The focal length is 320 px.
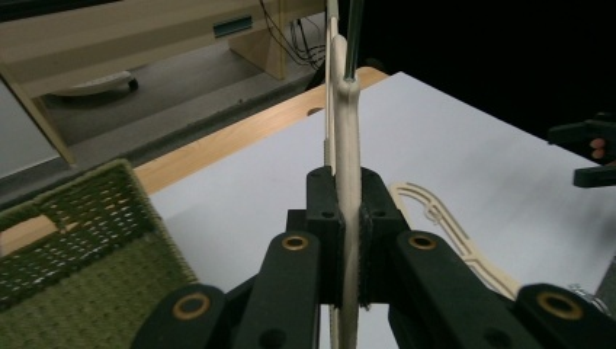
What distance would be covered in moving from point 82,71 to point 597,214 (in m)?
1.592

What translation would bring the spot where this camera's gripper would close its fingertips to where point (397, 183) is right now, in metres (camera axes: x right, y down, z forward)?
(0.130, 0.007, 0.381)

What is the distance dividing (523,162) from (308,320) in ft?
2.033

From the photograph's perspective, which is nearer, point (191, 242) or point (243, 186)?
point (191, 242)

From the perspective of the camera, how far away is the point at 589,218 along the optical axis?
45.9 cm

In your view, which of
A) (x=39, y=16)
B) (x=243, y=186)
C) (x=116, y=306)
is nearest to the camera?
(x=116, y=306)

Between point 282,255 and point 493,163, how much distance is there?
573mm

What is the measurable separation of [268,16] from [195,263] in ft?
5.069

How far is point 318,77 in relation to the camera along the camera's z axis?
1.663m

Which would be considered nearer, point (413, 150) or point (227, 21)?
point (413, 150)

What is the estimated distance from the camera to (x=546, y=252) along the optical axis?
1.376 feet

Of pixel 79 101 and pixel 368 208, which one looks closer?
pixel 368 208

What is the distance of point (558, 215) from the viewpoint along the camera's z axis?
462mm

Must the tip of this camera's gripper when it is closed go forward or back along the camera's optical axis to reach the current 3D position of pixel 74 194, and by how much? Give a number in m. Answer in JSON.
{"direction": "forward", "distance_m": 0.220}

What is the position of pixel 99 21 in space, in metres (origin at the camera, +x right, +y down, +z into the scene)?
(-0.785, -0.577, 1.174)

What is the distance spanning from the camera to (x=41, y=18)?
3.493 feet

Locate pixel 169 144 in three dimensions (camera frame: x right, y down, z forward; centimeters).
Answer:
(-66.0, -14.3, 149.2)

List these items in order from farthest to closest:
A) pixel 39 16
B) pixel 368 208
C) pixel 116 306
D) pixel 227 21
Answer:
pixel 227 21
pixel 39 16
pixel 116 306
pixel 368 208

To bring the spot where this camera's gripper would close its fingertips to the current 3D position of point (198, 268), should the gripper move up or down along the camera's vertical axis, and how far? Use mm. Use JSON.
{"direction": "down", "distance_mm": 110}

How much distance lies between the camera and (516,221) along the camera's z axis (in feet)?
1.490

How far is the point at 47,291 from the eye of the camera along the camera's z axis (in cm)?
35.8

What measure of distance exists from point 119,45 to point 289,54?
1.022 meters

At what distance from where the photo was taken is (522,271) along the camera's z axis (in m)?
0.400

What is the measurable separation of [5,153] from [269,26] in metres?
1.270

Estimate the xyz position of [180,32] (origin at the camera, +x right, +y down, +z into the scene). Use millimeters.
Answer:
(-566, -630, 1391)

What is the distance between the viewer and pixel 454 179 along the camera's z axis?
511 millimetres

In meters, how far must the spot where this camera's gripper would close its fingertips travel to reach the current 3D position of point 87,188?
0.337
